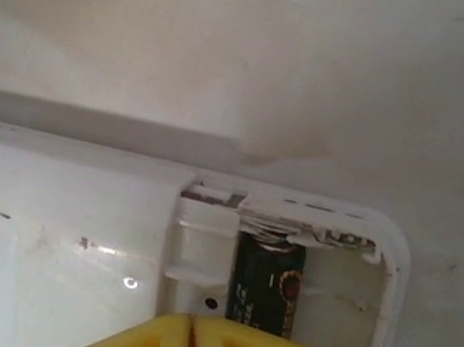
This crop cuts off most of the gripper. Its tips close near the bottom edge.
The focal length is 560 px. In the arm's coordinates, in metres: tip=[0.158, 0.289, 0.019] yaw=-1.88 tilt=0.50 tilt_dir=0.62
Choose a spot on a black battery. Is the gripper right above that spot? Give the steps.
Black battery: at (266, 280)
Going straight down, the gripper lands at: (220, 310)
Error right in the picture: about 0.012 m
Error up in the picture: about 0.013 m
Picture right, in the arm's axes = (cos(yaw), sin(yaw)) = (cos(-1.88), sin(-1.88)) = (-0.304, -0.953)
Picture up, in the arm's axes = (-sin(yaw), cos(yaw)) = (0.953, -0.304)
Move = error right * picture right + error up * picture up = 0.012 * (-0.304, -0.953) + 0.013 * (0.953, -0.304) = (0.009, -0.015) m
Goal = tip + move = (0.158, 0.289) + (0.009, -0.015) = (0.167, 0.274) m
Distance to move = sqrt(0.009^2 + (-0.015)^2) = 0.017 m
Lined up (within 0.02 m)? 0.017 < 0.02, so yes
